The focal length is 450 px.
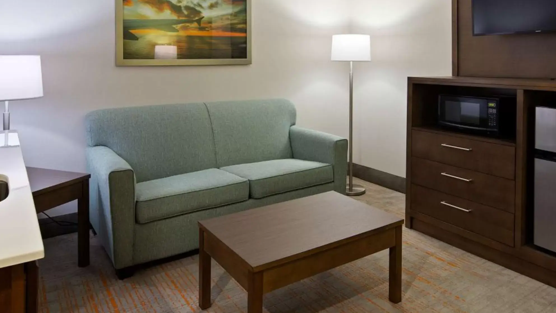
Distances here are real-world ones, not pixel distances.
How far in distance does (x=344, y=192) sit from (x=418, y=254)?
0.89m

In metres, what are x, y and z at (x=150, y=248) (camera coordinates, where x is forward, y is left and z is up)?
(2.70, 0.74, -0.53)

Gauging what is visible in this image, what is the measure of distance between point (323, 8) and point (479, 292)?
9.71ft

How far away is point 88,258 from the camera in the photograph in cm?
277

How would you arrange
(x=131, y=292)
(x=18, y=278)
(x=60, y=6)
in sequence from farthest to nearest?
(x=60, y=6)
(x=131, y=292)
(x=18, y=278)

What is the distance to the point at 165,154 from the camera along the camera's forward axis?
3.28 m

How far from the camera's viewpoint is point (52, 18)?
301 centimetres

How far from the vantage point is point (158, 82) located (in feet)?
11.6

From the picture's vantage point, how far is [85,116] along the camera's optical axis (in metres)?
3.20

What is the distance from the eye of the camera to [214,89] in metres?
3.80

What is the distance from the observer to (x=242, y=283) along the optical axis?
1.92 metres

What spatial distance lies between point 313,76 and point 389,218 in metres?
2.33

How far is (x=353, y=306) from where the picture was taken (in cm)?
233

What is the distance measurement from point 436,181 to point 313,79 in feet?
5.83

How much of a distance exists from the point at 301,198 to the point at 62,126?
1.75 m

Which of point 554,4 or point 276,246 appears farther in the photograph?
point 554,4

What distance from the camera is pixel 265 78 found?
4071 mm

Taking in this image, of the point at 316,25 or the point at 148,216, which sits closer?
the point at 148,216

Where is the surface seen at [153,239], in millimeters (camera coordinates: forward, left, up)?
(2697, 727, -482)

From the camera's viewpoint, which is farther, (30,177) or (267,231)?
(30,177)

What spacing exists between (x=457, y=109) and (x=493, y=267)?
101cm

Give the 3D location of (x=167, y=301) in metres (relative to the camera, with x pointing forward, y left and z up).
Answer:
(2.40, 0.57, -0.74)

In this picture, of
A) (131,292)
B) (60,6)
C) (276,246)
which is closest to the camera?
(276,246)
